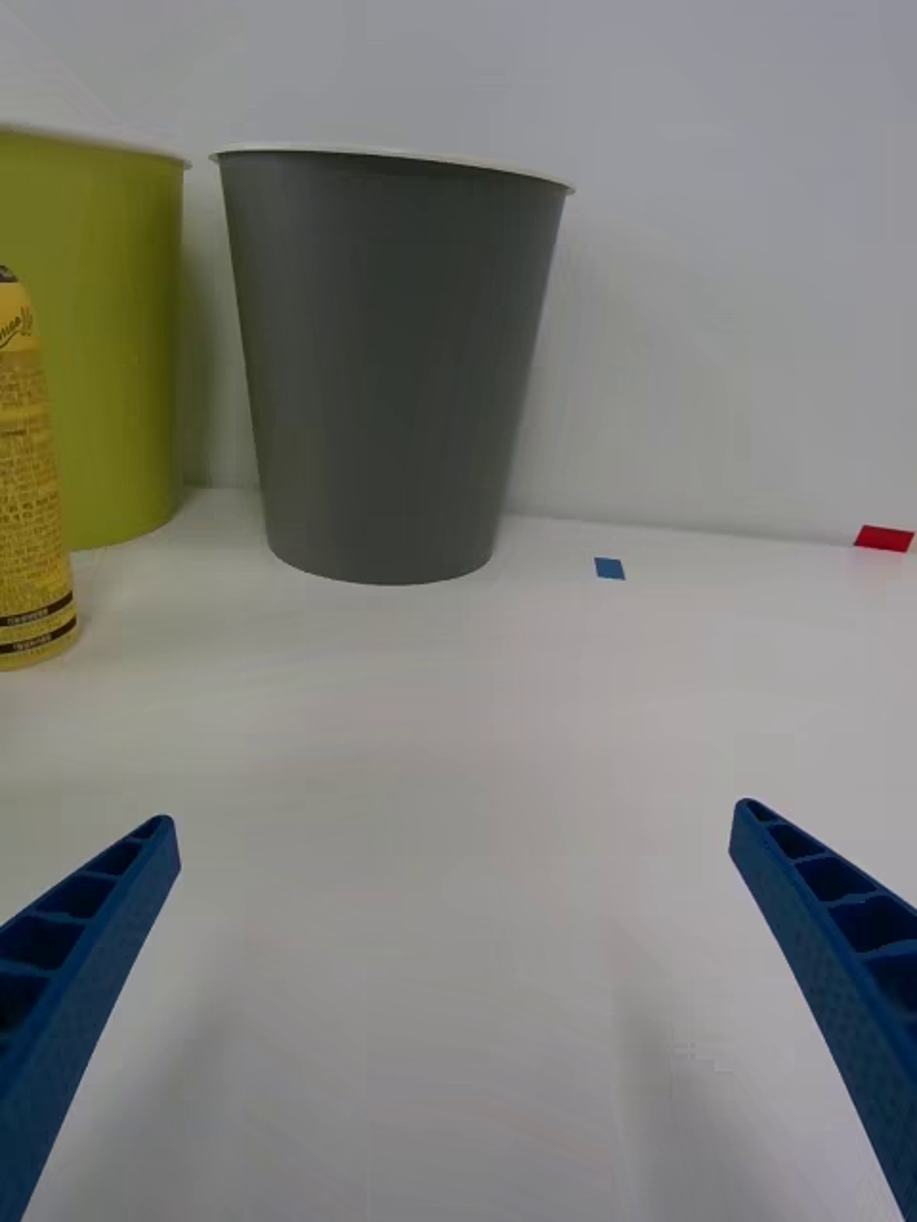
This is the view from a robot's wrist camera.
The gray bin: how wide?
Options: 0.26 m | 0.17 m
0.17 m
How far back from the lens is the gray bin?
Options: 0.40 m | 0.18 m
0.40 m
